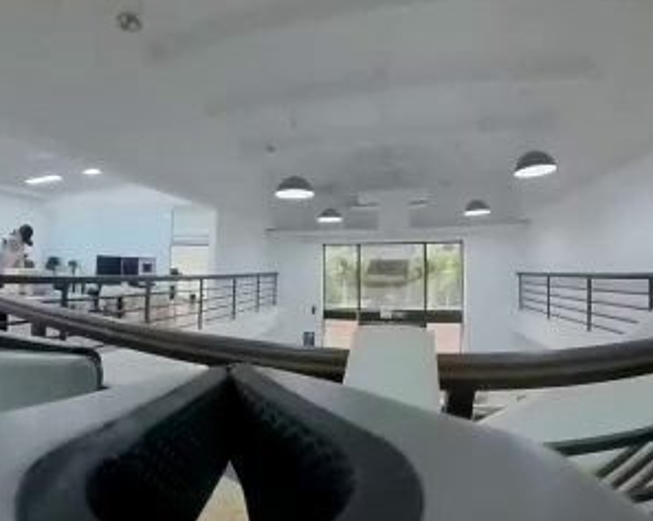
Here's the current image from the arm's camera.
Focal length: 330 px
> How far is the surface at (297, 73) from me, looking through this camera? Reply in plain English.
Measured from the camera, the surface at (297, 73) is 3.92m away.
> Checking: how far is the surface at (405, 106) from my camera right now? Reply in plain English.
The surface at (405, 106) lies at roughly 4.75m from the camera.
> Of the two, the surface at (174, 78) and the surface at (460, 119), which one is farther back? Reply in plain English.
When the surface at (174, 78) and the surface at (460, 119) are compared by camera distance, the farther is the surface at (460, 119).
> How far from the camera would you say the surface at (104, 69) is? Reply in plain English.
The distance between the lens and the surface at (104, 69) is 2.88m.
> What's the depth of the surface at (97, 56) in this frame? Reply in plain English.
The camera sees the surface at (97, 56) at a depth of 2.66m.
